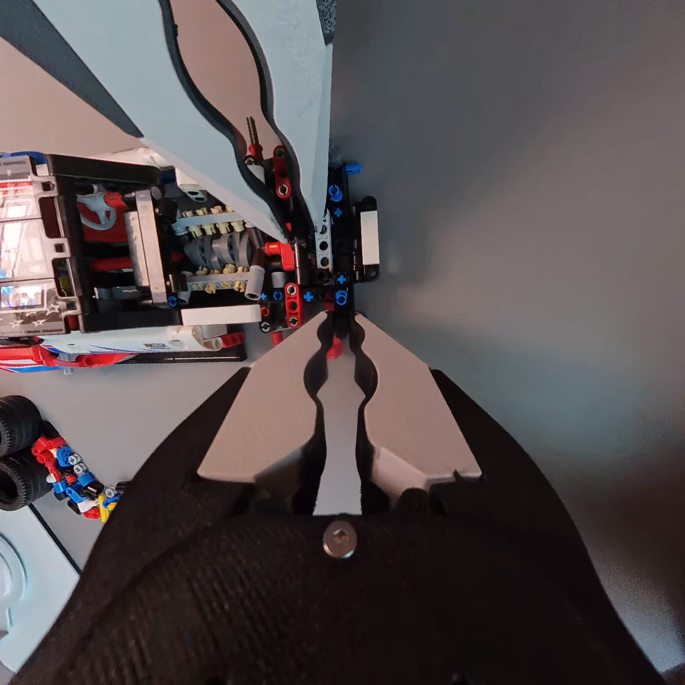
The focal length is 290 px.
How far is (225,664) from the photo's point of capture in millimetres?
38

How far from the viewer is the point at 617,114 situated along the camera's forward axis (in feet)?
0.434

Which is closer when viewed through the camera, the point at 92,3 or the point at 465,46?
the point at 92,3

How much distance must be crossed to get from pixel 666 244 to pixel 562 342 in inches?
2.45

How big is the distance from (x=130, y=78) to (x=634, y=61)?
0.661 feet

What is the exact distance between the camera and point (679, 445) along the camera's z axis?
0.150 meters

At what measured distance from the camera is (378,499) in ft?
0.606

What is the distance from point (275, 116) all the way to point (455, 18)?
0.394ft

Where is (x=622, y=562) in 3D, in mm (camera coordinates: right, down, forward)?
(160, 126, 165)

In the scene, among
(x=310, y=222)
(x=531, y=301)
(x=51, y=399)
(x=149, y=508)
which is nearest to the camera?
(x=149, y=508)

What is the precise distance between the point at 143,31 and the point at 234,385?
0.094m

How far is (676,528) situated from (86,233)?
0.339 meters

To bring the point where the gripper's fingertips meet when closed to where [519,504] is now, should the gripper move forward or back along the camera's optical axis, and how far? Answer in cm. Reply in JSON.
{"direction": "back", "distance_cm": 9.3}

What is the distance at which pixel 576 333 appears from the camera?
150 mm

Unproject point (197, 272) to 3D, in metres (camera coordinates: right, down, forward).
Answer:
(-0.076, -0.037, 0.151)

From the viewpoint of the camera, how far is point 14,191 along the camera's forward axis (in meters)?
0.117

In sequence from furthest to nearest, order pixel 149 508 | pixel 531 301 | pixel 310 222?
pixel 531 301
pixel 310 222
pixel 149 508

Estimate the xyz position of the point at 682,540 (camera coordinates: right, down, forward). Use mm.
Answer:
(185, 108, 157)

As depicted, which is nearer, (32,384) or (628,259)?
(628,259)

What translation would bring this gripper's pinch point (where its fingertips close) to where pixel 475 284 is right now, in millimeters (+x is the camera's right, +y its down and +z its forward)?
(72, -17, 3)

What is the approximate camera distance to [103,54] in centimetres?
7.2

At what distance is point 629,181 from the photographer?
0.136 m

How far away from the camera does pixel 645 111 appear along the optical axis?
130 mm

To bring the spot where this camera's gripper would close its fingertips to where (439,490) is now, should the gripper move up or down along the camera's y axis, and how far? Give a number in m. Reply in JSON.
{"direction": "down", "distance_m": 0.046}

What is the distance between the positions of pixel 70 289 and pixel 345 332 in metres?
0.122

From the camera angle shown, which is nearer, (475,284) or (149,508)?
(149,508)

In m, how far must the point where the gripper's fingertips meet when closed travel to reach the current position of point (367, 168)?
0.082
